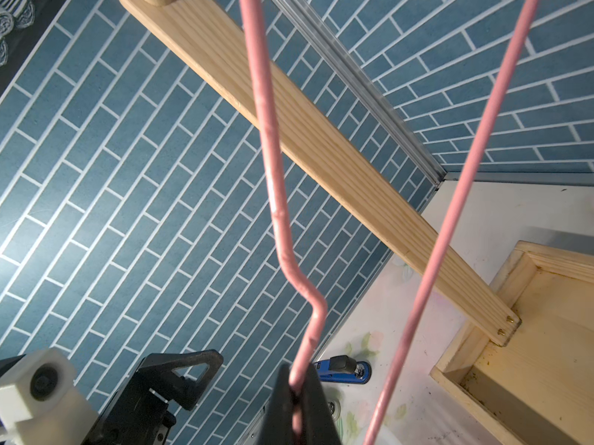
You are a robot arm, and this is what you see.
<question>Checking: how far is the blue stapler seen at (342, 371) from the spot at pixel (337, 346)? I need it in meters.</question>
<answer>Approximately 0.117 meters</answer>
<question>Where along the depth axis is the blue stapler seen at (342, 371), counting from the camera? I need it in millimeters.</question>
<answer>Approximately 510 millimeters</answer>
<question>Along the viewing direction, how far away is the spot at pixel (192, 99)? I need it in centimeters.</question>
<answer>Approximately 53.0 centimeters</answer>
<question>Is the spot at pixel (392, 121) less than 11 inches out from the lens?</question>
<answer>Nope</answer>
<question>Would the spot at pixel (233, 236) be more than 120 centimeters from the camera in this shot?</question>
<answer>Nope</answer>
